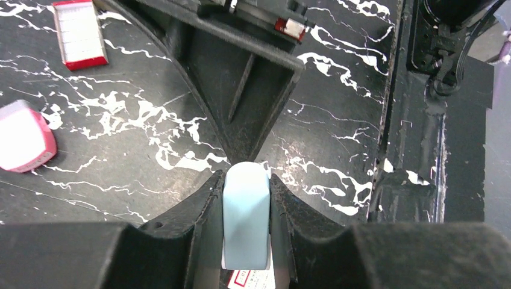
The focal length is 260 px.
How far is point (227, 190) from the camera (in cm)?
11.6
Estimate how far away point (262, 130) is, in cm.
14.8
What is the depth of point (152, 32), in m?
0.123
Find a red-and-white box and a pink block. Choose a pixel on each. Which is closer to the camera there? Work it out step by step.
Red-and-white box: at (77, 21), depth ≈ 25.9 cm
Pink block: at (27, 138), depth ≈ 21.4 cm
Compare the depths: 21.4 < 25.9
Closer to the camera: pink block
